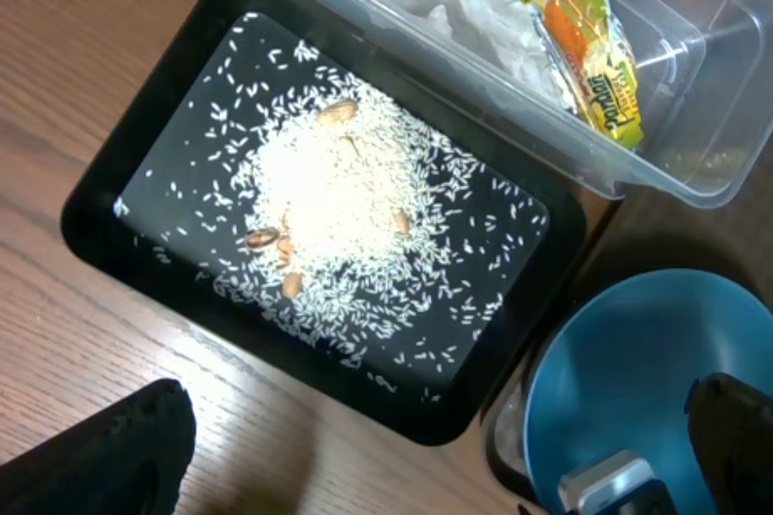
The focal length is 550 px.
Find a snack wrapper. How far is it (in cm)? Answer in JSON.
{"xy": [579, 27], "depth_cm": 33.9}
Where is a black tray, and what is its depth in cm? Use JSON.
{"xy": [426, 420], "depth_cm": 37.3}
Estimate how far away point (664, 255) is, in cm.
40.5
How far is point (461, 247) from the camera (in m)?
0.374
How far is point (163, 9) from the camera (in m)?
0.333
